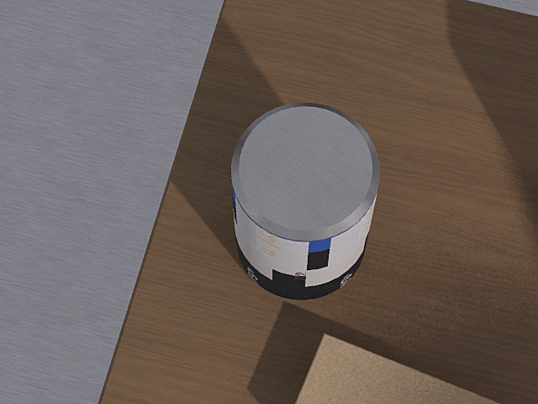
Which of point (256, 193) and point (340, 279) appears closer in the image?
point (256, 193)

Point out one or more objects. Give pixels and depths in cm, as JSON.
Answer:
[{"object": "can", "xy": [303, 199], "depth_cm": 65.5}]

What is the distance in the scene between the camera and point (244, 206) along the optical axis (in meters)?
0.657

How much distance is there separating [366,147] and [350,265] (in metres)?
0.083

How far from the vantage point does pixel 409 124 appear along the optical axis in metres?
0.789

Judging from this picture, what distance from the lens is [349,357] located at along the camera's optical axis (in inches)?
27.77

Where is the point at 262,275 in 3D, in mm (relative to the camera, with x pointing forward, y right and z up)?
(727, -3, -40)

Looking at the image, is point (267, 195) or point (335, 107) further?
point (335, 107)

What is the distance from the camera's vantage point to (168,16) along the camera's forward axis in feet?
5.820

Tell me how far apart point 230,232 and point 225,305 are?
0.141ft

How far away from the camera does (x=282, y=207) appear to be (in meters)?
0.653

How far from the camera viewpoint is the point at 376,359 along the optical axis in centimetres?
70.5

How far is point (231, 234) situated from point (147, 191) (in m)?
0.932

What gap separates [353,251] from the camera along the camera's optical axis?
70.0cm

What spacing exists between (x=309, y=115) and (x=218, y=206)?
121mm

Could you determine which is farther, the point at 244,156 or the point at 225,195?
the point at 225,195

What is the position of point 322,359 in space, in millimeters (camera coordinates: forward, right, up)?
(705, 28, -83)

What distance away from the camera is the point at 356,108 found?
0.793m
